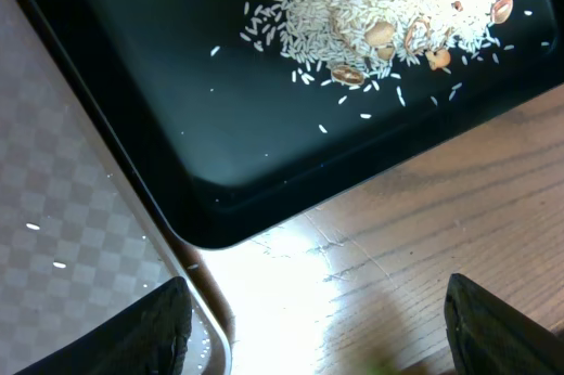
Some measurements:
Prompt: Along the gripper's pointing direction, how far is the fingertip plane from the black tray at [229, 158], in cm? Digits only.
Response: 13.0

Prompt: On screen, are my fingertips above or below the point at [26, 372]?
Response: above

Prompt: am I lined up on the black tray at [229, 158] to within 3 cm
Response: no

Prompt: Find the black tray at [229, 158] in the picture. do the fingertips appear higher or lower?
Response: lower

